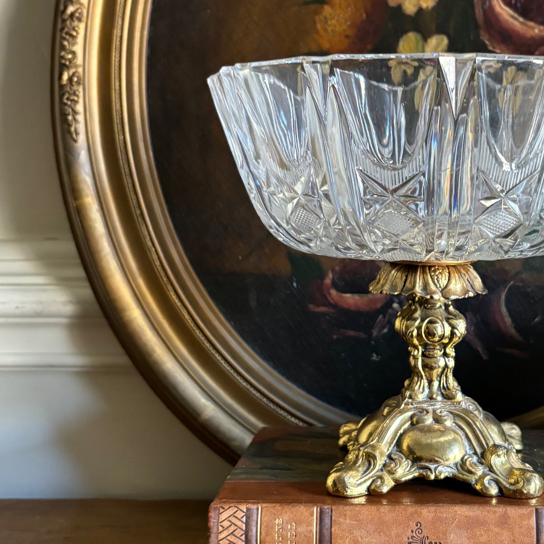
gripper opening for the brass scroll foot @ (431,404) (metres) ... 0.101
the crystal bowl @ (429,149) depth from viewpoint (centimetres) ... 52.2
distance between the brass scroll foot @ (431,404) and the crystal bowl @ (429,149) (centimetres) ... 13.2
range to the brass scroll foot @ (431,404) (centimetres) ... 58.2
